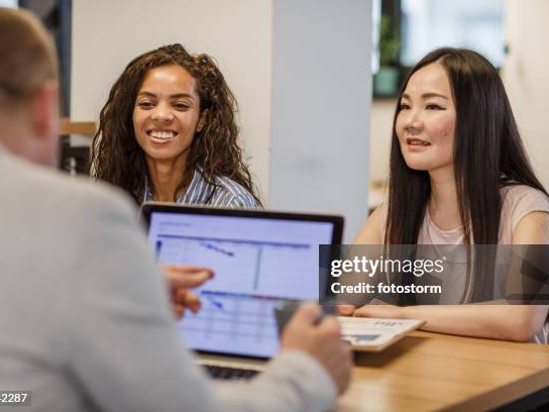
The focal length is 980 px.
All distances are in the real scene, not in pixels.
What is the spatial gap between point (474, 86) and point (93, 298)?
5.49 feet

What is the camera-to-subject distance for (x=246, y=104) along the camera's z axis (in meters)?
2.90

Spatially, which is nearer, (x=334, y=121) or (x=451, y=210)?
(x=451, y=210)

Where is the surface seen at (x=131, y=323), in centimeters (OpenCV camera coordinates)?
(-15, 12, 99)

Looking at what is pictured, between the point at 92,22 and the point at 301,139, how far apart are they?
90 cm

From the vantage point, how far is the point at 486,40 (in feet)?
22.4

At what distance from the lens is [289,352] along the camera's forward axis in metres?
1.22

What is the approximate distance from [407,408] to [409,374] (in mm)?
217

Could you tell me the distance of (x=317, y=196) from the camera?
119 inches

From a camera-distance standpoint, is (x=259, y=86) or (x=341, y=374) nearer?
(x=341, y=374)

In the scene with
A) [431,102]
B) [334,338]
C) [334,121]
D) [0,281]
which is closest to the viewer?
[0,281]

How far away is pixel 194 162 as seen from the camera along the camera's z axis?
109 inches

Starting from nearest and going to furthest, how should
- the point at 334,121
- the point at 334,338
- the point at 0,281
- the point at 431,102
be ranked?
the point at 0,281 < the point at 334,338 < the point at 431,102 < the point at 334,121

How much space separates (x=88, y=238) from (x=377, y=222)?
163cm

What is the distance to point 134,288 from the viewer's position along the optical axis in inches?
39.4

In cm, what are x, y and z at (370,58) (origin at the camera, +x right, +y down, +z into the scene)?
(31, -47, 313)

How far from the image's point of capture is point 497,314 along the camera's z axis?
209cm

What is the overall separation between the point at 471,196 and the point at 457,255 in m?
0.15

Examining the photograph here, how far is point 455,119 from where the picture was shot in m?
2.45

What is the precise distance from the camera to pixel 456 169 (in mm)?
2449

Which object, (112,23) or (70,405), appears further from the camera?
(112,23)

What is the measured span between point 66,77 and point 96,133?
2.37 m

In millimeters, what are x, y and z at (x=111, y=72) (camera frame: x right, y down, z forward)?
(-548, -450, 3285)
